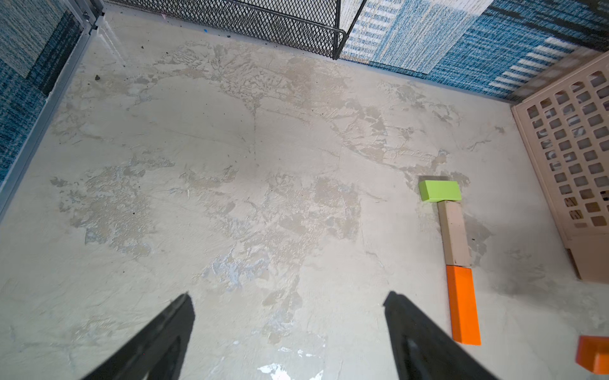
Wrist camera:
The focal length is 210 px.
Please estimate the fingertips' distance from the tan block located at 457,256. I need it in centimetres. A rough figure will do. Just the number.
32
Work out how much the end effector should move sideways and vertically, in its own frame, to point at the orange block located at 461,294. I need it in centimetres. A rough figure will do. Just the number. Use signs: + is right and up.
[22, -17]
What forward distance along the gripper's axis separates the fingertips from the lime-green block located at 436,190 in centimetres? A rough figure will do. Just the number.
23
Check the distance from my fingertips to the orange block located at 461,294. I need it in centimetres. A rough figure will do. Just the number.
31
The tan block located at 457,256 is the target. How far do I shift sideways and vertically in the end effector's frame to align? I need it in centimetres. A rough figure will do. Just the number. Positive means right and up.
[23, -14]
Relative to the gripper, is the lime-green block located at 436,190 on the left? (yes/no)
no
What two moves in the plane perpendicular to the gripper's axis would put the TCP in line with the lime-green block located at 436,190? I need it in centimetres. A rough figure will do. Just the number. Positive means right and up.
[21, -7]
